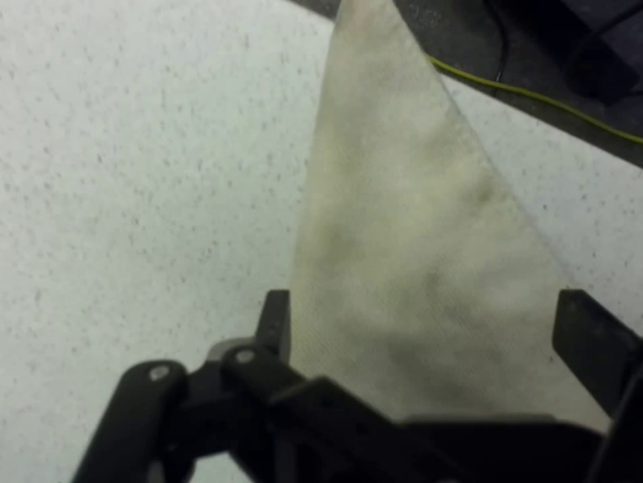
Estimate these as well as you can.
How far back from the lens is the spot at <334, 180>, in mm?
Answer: approximately 222 millimeters
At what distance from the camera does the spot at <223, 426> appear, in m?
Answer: approximately 0.115 meters
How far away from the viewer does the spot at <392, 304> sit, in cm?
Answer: approximately 22.8 centimeters
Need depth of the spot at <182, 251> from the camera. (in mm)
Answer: approximately 242 millimeters
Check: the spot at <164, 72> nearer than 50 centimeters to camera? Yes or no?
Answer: yes
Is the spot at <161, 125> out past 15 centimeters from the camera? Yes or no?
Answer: yes
